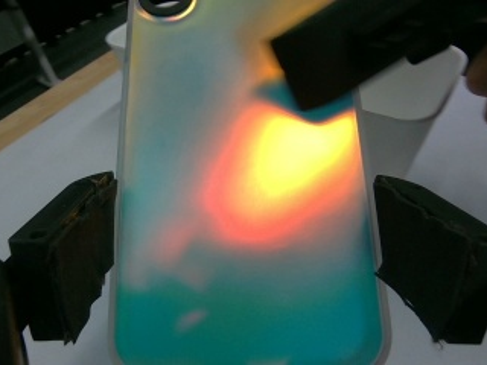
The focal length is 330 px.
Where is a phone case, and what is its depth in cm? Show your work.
Location: (245, 286)
Opposite edges: (120, 182), (364, 182)
Size in pixels = 364 - 120 = 244 px
True size ≈ 6.5 cm
Distance from the camera = focal length × true size / size in pixels = 330 × 6.5 / 244 = 8.8 cm
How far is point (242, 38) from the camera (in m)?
0.10
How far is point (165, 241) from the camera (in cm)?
8.6
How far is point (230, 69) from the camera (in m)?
0.10
